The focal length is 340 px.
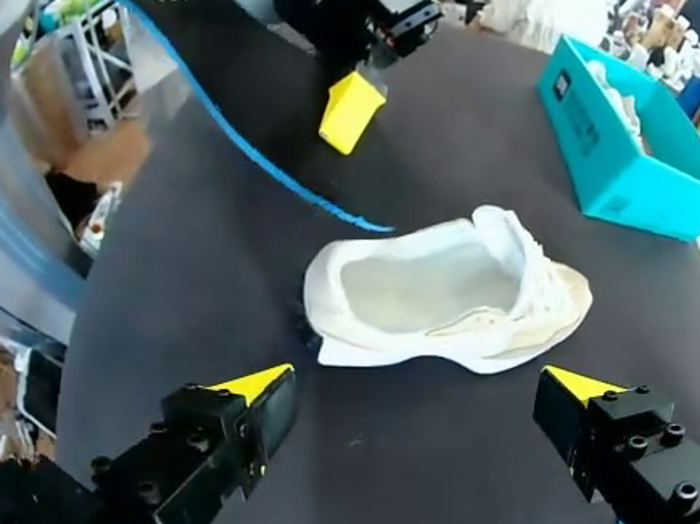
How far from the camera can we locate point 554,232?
0.385 m

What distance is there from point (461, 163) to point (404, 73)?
236mm

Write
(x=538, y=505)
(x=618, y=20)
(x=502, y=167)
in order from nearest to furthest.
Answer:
(x=538, y=505), (x=502, y=167), (x=618, y=20)

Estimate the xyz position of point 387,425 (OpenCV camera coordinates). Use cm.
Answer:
(2.8, 14.7, 28.0)

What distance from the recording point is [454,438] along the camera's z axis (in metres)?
0.274

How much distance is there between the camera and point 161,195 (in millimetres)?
389

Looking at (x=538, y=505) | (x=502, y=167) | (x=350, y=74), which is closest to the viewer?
(x=350, y=74)

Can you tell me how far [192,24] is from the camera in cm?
12.2

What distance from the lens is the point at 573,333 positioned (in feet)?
1.050

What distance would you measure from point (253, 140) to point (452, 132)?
1.332 ft

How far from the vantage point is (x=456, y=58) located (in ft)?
1.915

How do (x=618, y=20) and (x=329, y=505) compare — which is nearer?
(x=329, y=505)

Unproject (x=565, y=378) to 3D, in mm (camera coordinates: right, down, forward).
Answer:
(64, 37, 84)

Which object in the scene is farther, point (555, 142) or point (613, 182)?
point (555, 142)

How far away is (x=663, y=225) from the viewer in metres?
0.376

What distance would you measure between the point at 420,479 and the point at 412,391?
0.086 metres

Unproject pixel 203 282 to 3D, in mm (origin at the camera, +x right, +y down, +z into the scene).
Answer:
(-158, 22, 338)

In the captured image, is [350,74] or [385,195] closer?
[350,74]

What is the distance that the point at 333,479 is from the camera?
25.6 centimetres

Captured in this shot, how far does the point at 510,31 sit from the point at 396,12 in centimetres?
105.1

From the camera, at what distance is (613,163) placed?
331 mm

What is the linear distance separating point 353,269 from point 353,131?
126 millimetres

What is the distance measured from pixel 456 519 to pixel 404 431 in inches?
4.09
